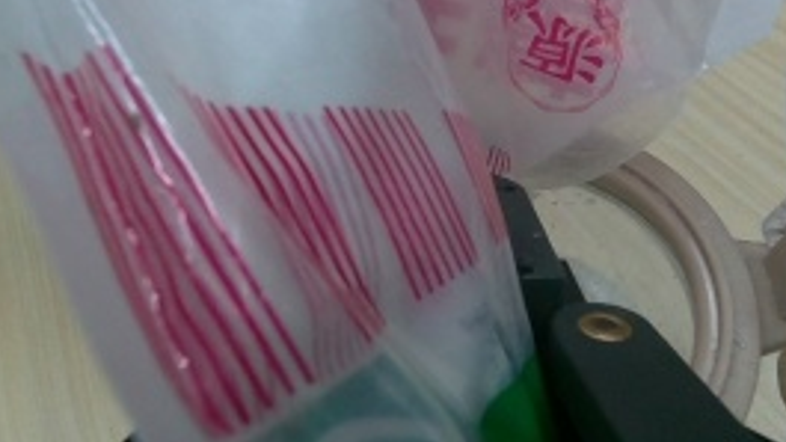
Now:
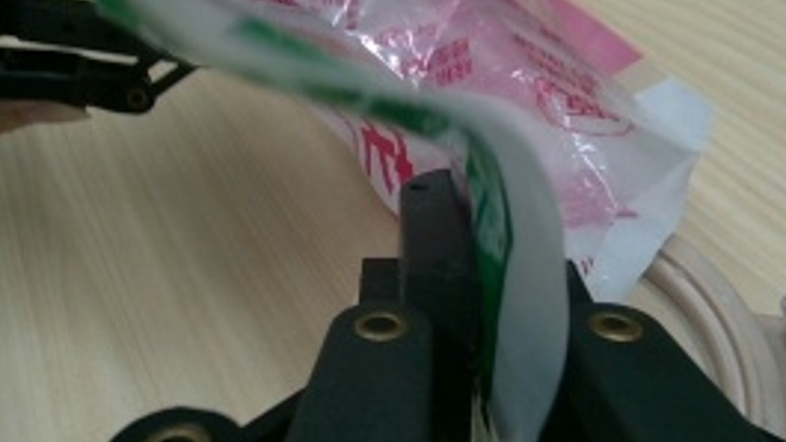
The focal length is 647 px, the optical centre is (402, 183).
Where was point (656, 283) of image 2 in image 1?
[638, 210]
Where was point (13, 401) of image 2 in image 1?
[26, 335]
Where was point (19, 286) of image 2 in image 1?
[32, 227]
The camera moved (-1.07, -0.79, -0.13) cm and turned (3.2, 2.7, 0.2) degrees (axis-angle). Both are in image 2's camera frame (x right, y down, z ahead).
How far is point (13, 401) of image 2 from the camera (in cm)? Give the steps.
In image 1: (26, 335)
Lens distortion: small
With the camera's turn undone = (26, 335) rotated by (-3.2, -2.7, -0.2) degrees = (-22, 380)
Shift in x = -22 - 13 = -35 px
Pixels from centre = -22 - 402 = -424 px
Depth = (focal length * move right - pixels from centre * move ahead) / shift = (647 * (-1.07) - (-424) * (-0.13)) / (-35) = (-692.29 - 55.12) / (-35) = -747.41 / (-35) = 21.4 cm
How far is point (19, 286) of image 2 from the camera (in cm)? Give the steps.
In image 1: (32, 227)
Lens distortion: small
With the camera's turn undone = (32, 227) rotated by (-3.2, -2.7, -0.2) degrees = (-12, 267)
Shift in x = -12 - 19 = -31 px
Pixels from centre = -12 - 402 = -414 px
Depth = (focal length * move right - pixels from centre * move ahead) / shift = (647 * (-1.07) - (-414) * (-0.13)) / (-31) = (-692.29 - 53.82) / (-31) = -746.11 / (-31) = 24.1 cm
